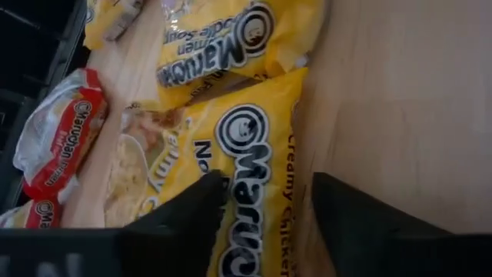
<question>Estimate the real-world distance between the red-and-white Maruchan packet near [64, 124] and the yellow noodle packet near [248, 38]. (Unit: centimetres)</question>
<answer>Approximately 22.2 centimetres.</answer>
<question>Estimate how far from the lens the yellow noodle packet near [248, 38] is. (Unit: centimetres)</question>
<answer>Approximately 11.3 centimetres.</answer>
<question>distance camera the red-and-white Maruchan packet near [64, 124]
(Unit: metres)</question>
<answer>Approximately 0.241 metres.</answer>
